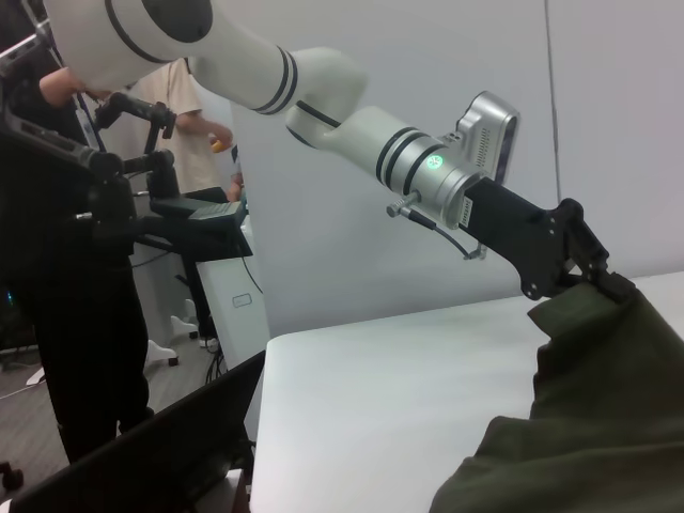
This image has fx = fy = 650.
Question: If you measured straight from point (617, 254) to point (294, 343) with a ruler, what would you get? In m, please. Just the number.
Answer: 0.450

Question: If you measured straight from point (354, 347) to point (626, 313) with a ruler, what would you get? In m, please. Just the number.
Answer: 0.386

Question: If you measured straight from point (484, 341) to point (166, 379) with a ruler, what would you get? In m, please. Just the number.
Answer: 2.221

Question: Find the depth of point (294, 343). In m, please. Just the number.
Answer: 0.800

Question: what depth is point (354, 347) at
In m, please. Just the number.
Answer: 0.754

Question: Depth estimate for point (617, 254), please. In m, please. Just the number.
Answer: 0.879

